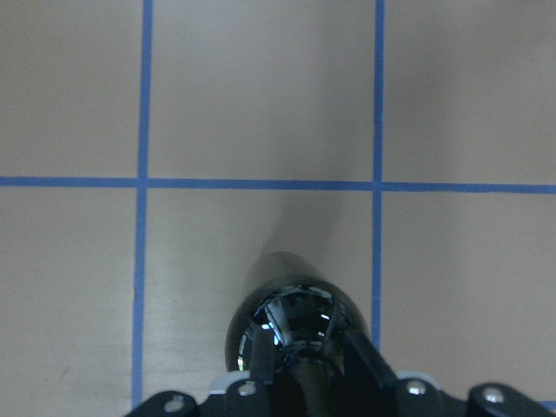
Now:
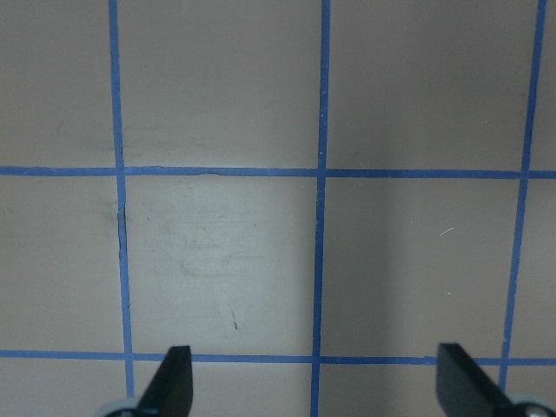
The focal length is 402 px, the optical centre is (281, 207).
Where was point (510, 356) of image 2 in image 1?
out of view
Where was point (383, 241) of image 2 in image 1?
out of view
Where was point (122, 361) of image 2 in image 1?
out of view
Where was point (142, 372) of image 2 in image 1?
out of view
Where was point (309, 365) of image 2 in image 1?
out of view
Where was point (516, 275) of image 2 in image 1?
out of view
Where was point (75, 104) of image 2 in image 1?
[89, 348]
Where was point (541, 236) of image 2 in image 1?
out of view
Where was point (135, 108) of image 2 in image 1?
[162, 350]
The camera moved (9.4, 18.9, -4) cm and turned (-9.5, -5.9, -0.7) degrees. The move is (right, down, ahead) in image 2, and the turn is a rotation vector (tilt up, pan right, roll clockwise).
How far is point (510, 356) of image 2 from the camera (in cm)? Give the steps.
Match in image 1: out of view, so can't triangulate
Depth ≈ 51.1 cm
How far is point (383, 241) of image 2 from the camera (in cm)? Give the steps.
Match in image 1: out of view, so can't triangulate
Depth ≈ 49.1 cm
